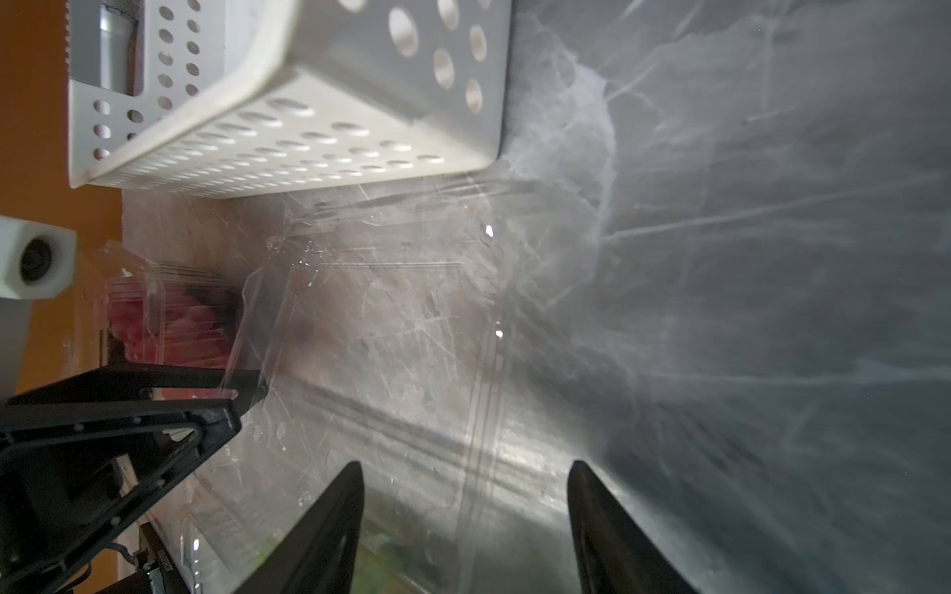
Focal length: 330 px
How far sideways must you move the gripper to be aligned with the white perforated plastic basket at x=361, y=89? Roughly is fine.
It's 0.02 meters left.

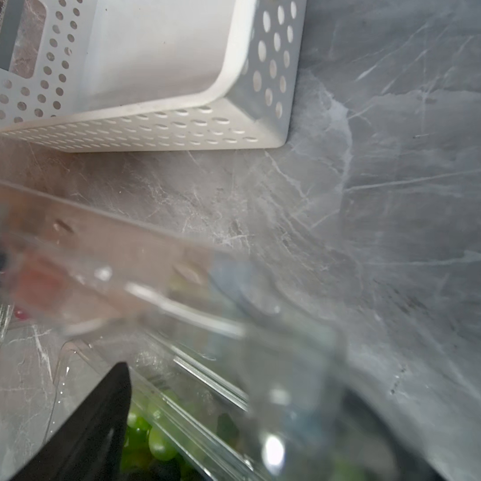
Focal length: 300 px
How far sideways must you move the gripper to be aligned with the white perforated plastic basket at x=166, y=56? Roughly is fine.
It's 0.06 meters left.

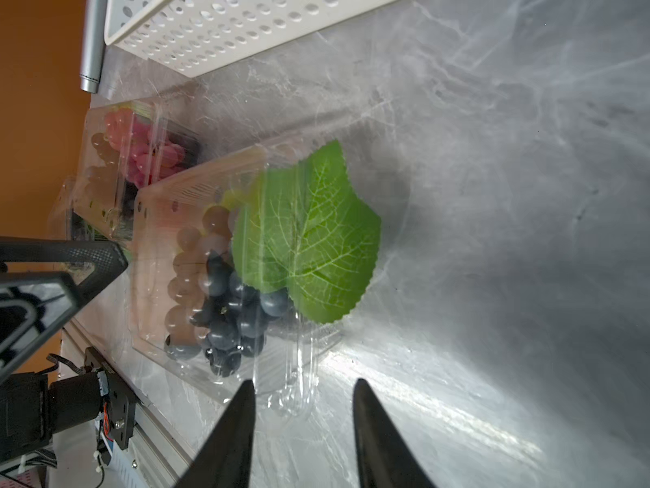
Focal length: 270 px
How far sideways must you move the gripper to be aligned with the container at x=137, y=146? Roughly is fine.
It's 0.16 meters left.

